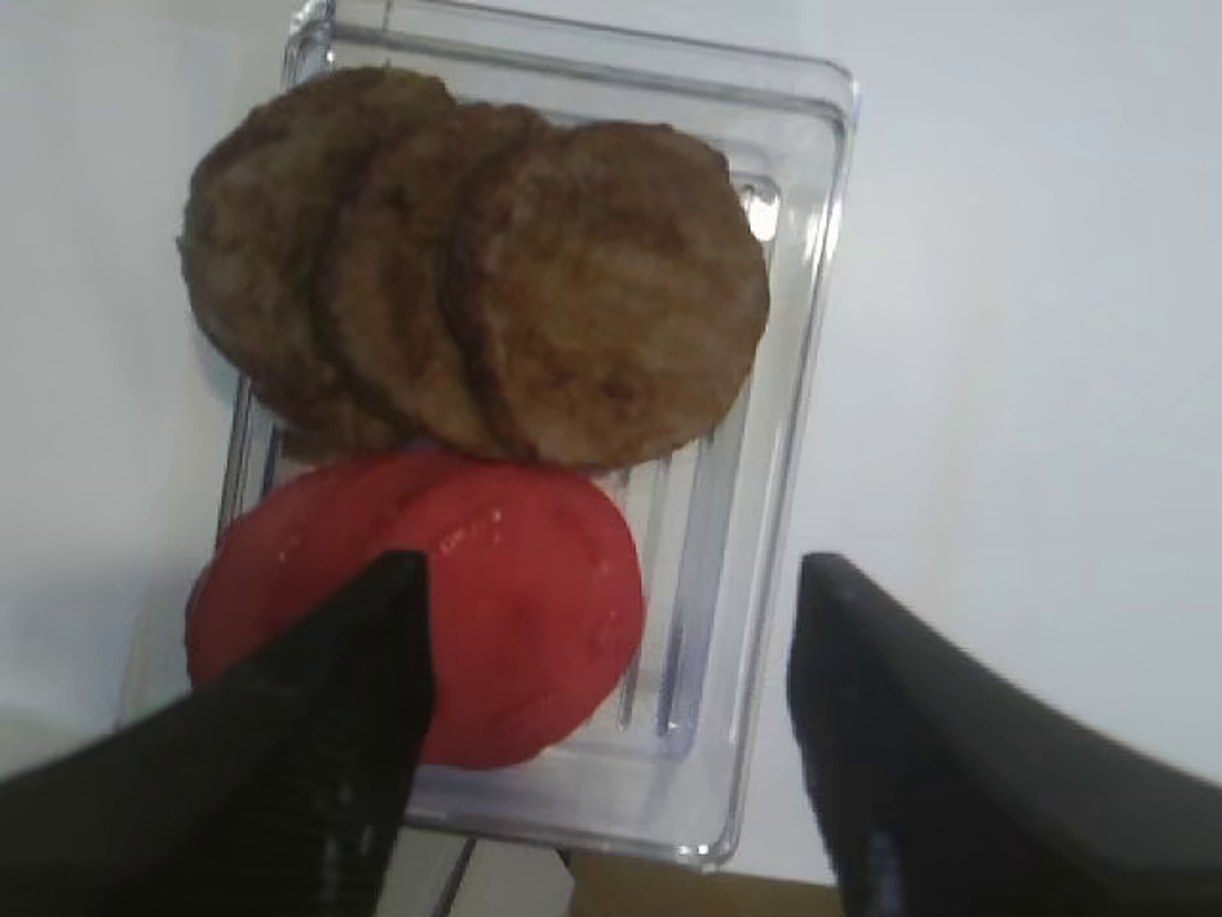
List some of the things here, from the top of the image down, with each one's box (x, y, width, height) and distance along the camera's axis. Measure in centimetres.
clear plastic tray: [220, 0, 635, 865]; 27.3 cm
brown meat patty: [179, 69, 274, 380]; 20.1 cm
brown meat patty: [317, 105, 233, 353]; 21.0 cm
brown meat patty: [445, 124, 324, 344]; 23.0 cm
red tomato slice: [187, 451, 283, 233]; 21.8 cm
red tomato slice: [378, 466, 267, 302]; 24.5 cm

